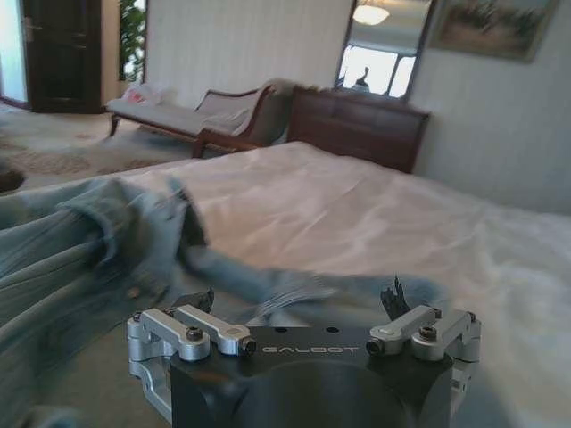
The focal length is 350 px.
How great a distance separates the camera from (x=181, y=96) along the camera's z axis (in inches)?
159.68

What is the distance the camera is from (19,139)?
117.54 inches

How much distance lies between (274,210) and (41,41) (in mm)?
4477

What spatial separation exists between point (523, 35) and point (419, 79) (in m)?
0.791

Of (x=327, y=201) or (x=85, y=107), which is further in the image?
(x=85, y=107)

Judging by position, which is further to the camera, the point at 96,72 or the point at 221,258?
the point at 96,72

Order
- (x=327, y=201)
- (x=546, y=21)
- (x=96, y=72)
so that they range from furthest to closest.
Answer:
(x=96, y=72), (x=546, y=21), (x=327, y=201)

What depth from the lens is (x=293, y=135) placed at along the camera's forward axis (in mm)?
3167

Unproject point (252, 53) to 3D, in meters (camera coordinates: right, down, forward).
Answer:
(-0.306, -1.684, 3.602)

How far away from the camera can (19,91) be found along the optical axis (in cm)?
389.1

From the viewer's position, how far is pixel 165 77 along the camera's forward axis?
4.067 m

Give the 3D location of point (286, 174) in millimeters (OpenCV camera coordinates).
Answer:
(17, -137, 1141)

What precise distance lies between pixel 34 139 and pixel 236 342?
373.4 cm

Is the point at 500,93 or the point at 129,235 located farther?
the point at 500,93

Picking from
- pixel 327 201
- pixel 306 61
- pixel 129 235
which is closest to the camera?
pixel 129 235

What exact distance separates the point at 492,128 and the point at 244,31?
2547 millimetres

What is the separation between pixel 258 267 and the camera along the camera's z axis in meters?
0.574

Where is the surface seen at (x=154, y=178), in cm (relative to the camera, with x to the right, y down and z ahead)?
(-28.7, -8.5, 78.7)

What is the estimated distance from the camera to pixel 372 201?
3.300 ft

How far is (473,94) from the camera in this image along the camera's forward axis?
295.2cm

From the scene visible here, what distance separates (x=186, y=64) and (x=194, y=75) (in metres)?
0.163

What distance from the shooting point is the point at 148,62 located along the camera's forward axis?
13.473 ft

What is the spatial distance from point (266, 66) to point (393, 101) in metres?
1.336
